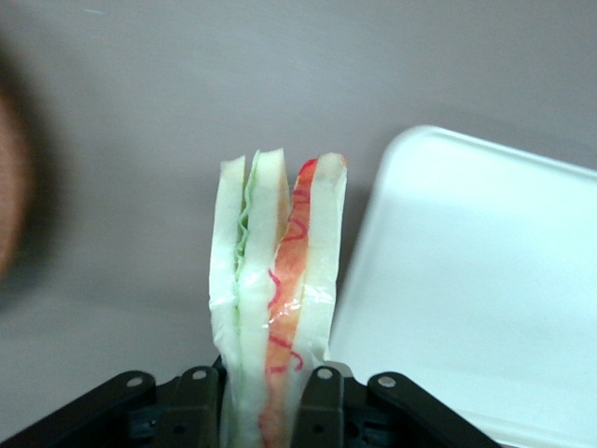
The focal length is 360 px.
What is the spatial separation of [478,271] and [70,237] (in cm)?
35.9

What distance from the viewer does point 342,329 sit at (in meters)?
0.332

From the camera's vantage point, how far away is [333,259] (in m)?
0.134

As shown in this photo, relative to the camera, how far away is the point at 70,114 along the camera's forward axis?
0.287 m

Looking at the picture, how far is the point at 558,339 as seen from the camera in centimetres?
33.4

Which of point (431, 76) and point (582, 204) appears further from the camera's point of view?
point (582, 204)

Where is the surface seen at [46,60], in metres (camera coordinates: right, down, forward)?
(-0.196, -0.130, 0.278)

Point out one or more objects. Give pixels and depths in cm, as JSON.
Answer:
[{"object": "sandwich", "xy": [275, 308], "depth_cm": 12.3}]

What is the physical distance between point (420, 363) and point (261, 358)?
272 millimetres

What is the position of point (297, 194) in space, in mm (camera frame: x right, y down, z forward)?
(-2, -14, 151)

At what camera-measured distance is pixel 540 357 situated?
339 mm

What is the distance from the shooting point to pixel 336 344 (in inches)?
13.25

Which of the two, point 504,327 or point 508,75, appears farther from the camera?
point 504,327

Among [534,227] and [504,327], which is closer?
[534,227]

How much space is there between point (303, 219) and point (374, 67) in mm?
190

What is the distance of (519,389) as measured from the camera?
34.9 centimetres

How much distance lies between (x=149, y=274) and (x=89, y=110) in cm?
14.5

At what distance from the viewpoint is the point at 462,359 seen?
34.0 cm
